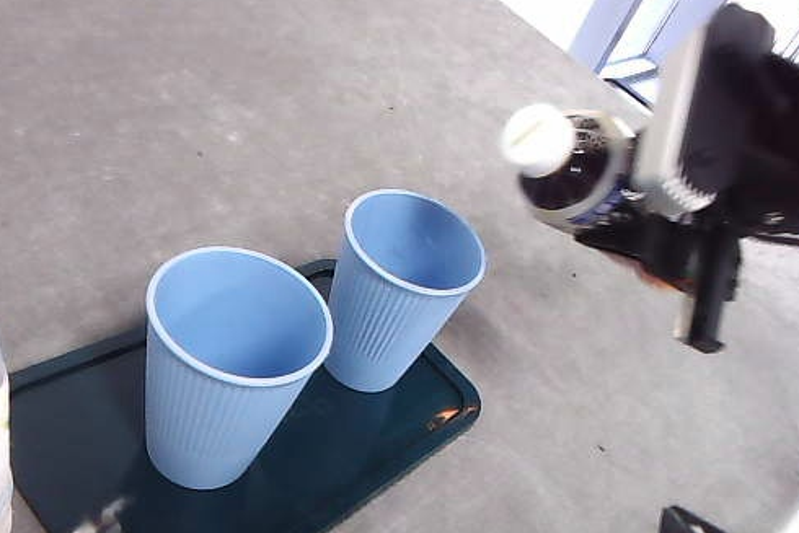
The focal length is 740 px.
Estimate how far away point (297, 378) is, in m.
0.32
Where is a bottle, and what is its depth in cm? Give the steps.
Location: (573, 157)
Opposite edges: (555, 227), (572, 110)
Span in the image = √((572 − 555)² + (227 − 110)²) = 118 px
Real span ≈ 5.7 cm
Distance = focal length × real span / span in the image = 740 × 5.7 / 118 = 35.7 cm
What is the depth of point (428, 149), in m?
0.70
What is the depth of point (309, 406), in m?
0.45
